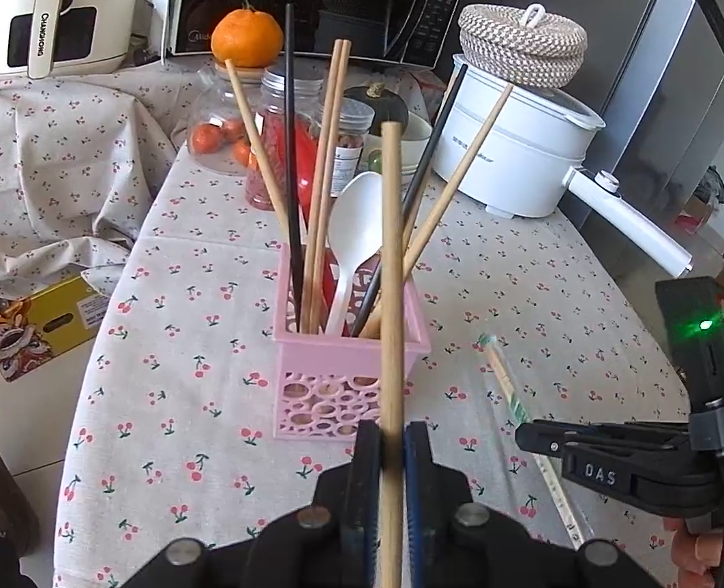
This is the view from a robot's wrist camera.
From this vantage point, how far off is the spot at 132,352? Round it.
27 cm
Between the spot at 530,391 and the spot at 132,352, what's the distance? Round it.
32 cm
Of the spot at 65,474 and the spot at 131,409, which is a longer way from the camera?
the spot at 131,409
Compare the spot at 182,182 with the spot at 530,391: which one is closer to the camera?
the spot at 530,391
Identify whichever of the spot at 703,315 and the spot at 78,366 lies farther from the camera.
the spot at 78,366
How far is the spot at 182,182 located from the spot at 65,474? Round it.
34 cm
